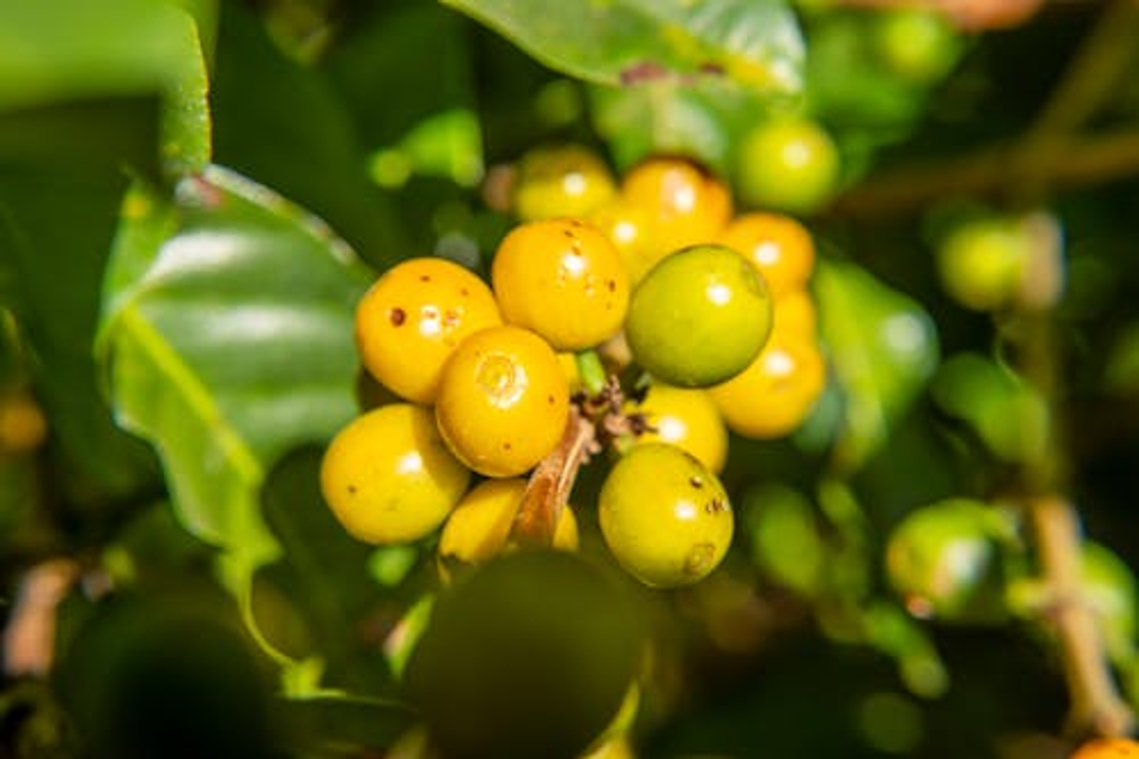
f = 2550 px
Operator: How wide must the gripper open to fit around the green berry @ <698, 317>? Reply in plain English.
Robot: I'd put it at 0.014 m.
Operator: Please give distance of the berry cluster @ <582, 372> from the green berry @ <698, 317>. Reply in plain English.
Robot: 0.016 m or so.
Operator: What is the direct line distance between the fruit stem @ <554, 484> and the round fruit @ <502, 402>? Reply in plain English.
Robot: Close to 0.009 m.
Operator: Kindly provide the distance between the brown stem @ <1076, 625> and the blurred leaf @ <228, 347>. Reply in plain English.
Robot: They're about 0.110 m apart.
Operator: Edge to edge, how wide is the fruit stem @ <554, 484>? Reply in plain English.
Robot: Something like 0.004 m.
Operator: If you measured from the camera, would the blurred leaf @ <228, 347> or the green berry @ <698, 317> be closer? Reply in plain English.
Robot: It's the green berry.
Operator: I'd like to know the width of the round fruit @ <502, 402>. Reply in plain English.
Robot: Something like 0.012 m.
